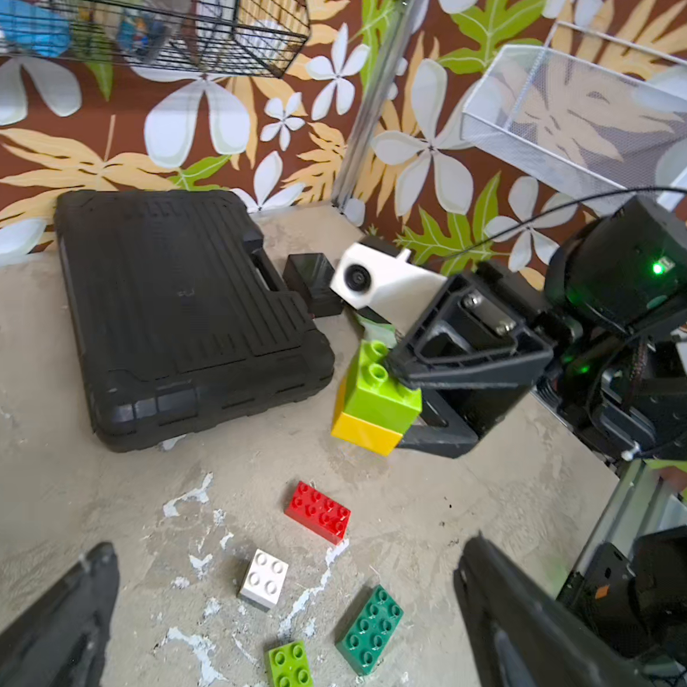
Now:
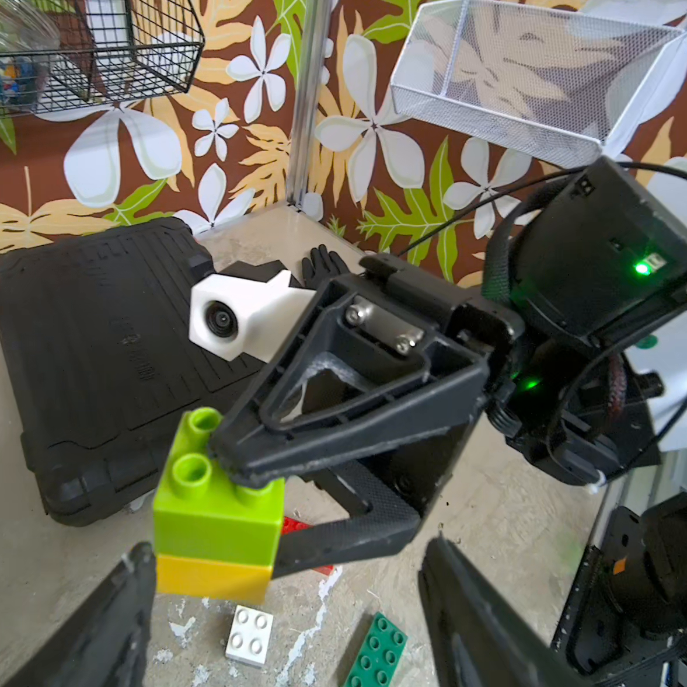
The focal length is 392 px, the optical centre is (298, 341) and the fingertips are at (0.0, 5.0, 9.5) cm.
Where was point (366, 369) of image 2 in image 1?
[471, 338]
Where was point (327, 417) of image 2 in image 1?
[451, 361]
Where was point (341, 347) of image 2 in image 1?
[456, 320]
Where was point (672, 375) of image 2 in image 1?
out of view
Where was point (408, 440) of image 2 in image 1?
[492, 385]
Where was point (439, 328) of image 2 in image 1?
[525, 322]
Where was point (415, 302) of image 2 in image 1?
[512, 301]
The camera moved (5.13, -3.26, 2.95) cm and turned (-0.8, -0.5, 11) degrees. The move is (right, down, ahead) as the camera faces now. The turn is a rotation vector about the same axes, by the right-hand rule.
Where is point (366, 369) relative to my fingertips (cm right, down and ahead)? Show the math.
In image 1: (471, 338)
Lens distortion: small
With the camera's turn undone = (471, 338) rotated by (0.8, 0.5, -11) degrees = (471, 299)
Parallax in x = 471 - 366 = 105 px
Pixels from centre = 471 - 298 = 173 px
Depth = (focal length * move right - pixels from centre * move ahead) / parallax = (392 * 5.13 - 173 * 2.95) / 105 = (2010.96 - 510.35) / 105 = 1500.61 / 105 = 14.3 cm
Right of the camera = (x - centre x) * depth / focal length = (366 - 298) * 14.3 / 392 = 2.5 cm
Down from the camera = (y - centre y) * depth / focal length = (369 - 341) * 14.3 / 392 = 1.0 cm
Offset = (right, down, depth) - fingertips = (2.5, 1.0, 14.3) - (0.0, 5.0, 9.5) = (2.5, -4.0, 4.8) cm
Between the fingers? no
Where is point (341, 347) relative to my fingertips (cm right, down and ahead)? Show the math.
In image 1: (456, 320)
Lens distortion: small
With the camera's turn undone = (456, 320) rotated by (0.8, 0.5, -11) degrees = (453, 284)
Parallax in x = 453 - 341 = 112 px
Pixels from centre = 453 - 298 = 155 px
Depth = (focal length * move right - pixels from centre * move ahead) / parallax = (392 * 5.13 - 155 * 2.95) / 112 = (2010.96 - 457.25) / 112 = 1553.71 / 112 = 13.9 cm
Right of the camera = (x - centre x) * depth / focal length = (341 - 298) * 13.9 / 392 = 1.5 cm
Down from the camera = (y - centre y) * depth / focal length = (347 - 341) * 13.9 / 392 = 0.2 cm
Offset = (right, down, depth) - fingertips = (1.5, 0.2, 13.9) - (0.0, 5.0, 9.5) = (1.5, -4.8, 4.4) cm
Between the fingers? no
